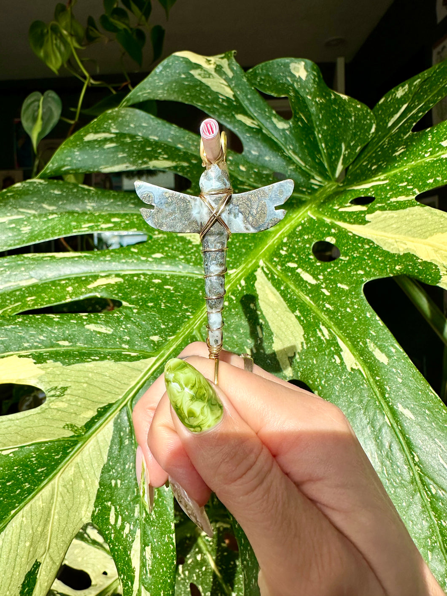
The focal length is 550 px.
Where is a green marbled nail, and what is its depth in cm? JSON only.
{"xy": [192, 396], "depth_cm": 14.3}
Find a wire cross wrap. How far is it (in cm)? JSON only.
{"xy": [216, 211], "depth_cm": 17.2}
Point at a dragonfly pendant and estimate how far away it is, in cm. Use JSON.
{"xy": [213, 226], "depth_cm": 17.4}
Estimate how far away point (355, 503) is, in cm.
15.3
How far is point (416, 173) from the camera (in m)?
0.227
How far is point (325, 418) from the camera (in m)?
0.162
